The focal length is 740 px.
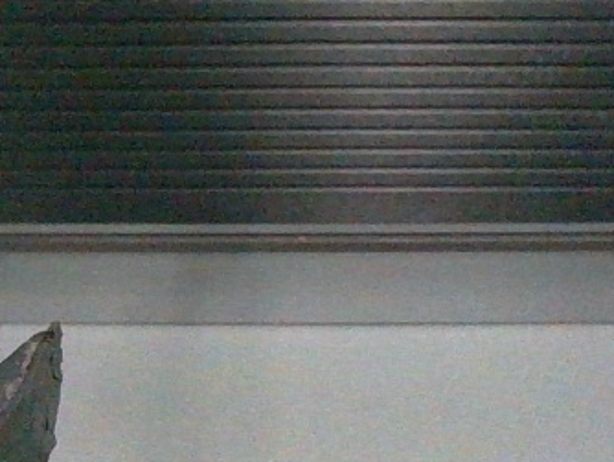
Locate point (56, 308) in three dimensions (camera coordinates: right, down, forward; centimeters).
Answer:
(-33.1, 10.1, 97.4)

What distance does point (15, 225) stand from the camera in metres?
0.809

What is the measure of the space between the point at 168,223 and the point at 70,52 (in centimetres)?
22.1

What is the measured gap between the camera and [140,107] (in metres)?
0.715

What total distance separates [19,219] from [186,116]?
0.231 metres

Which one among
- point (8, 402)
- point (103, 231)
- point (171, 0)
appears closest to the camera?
point (8, 402)

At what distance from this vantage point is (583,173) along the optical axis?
770mm

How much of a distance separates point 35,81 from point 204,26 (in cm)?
17.4

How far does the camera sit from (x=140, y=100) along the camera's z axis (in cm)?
71.0

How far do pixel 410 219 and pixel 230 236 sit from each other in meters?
0.204

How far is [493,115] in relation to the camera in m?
0.724

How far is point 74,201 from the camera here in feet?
2.557

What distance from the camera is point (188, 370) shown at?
3.057ft

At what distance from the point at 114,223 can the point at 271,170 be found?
199mm

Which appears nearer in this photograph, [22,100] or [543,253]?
[22,100]

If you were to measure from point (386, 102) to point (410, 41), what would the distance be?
6.4cm

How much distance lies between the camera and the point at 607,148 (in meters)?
0.754

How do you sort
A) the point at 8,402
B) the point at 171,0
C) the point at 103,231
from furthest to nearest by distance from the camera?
the point at 103,231
the point at 171,0
the point at 8,402

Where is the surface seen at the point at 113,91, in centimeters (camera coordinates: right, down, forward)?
(-18.8, -13.7, 70.5)

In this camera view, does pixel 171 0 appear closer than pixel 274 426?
Yes

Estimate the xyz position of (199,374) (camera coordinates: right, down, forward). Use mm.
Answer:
(-134, 178, 928)

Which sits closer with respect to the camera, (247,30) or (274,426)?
(247,30)

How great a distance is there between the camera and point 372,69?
2.292 ft
